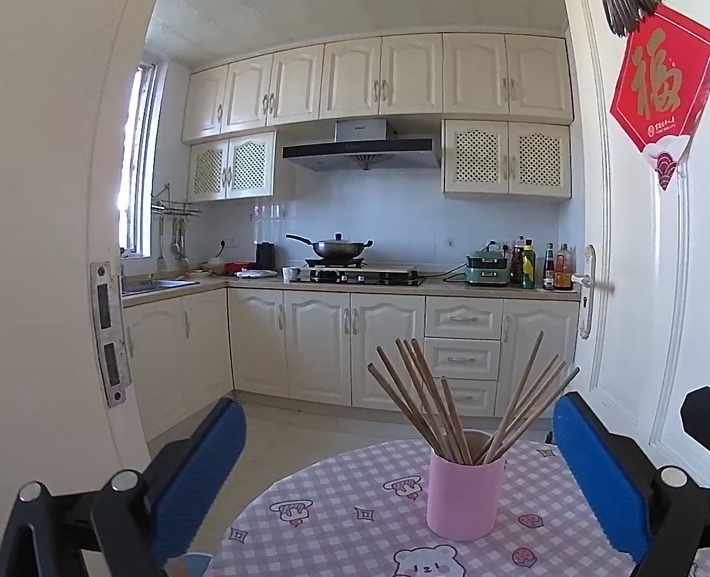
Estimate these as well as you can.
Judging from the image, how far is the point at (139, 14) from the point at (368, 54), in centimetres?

207.0

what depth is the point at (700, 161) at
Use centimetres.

41.0

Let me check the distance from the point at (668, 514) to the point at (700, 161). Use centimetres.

66.2

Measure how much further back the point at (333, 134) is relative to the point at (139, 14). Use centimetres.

203.5

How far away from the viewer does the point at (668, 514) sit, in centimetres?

4.5

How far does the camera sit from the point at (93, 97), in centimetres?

26.2

